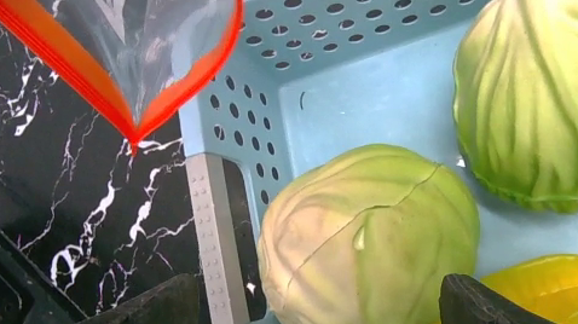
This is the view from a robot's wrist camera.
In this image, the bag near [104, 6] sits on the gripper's left.
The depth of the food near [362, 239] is 17.0 centimeters.
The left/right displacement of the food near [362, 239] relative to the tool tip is 1.4 centimeters to the right.
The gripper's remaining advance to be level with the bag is 5.4 centimeters.
